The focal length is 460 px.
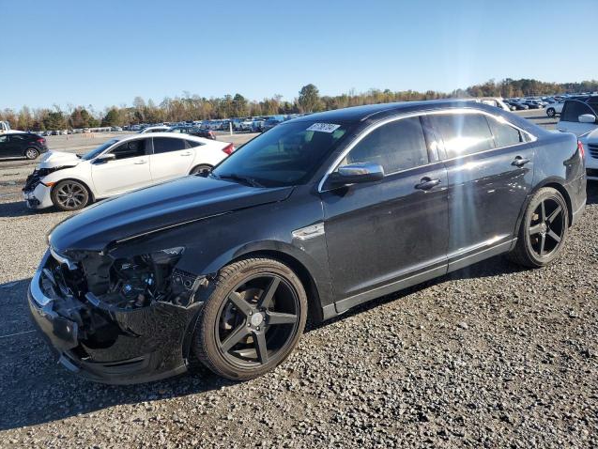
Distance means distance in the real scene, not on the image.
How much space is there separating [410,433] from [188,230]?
1.72 m

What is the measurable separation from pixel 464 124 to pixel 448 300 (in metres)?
1.57

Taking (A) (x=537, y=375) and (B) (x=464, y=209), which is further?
(B) (x=464, y=209)

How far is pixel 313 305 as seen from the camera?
129 inches

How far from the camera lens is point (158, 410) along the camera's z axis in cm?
279

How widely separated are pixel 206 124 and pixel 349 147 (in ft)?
211

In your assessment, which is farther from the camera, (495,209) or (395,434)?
(495,209)

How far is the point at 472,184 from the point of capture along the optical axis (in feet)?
12.8

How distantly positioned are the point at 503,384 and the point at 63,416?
2697mm

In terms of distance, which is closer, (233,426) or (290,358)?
(233,426)

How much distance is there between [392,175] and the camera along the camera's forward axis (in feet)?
11.7

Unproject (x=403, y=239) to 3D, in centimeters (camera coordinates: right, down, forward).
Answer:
(81, 12, 356)

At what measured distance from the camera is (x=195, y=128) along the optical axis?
5177 cm

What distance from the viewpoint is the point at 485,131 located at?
421 cm

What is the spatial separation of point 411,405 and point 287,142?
2363mm

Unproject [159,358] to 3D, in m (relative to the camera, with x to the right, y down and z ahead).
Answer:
(-0.83, 0.79, 2.71)

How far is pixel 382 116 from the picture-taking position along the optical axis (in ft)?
12.3

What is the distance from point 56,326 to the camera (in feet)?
9.12

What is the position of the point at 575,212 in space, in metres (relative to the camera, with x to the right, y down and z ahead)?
(2.90, -0.12, 4.80)

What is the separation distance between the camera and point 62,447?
2520mm

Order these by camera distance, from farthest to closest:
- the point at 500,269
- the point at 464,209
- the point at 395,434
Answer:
the point at 500,269
the point at 464,209
the point at 395,434

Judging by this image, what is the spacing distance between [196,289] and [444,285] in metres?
2.61

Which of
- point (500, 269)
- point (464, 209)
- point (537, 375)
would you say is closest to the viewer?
point (537, 375)
